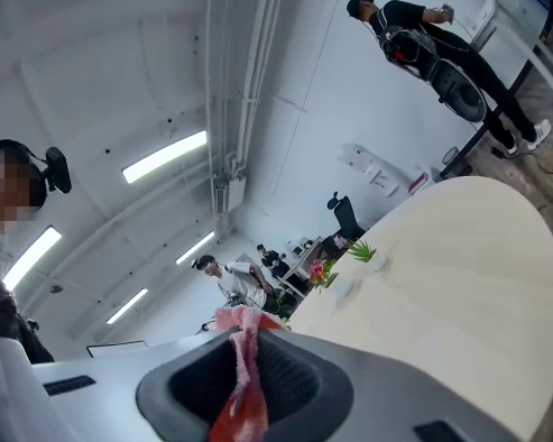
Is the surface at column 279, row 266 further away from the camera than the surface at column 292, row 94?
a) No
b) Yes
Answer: b)
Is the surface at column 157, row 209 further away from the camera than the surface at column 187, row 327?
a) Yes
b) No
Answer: b)
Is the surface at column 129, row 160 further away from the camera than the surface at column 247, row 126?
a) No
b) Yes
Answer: a)
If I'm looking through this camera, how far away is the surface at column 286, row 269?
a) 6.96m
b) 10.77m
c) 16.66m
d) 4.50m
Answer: d)
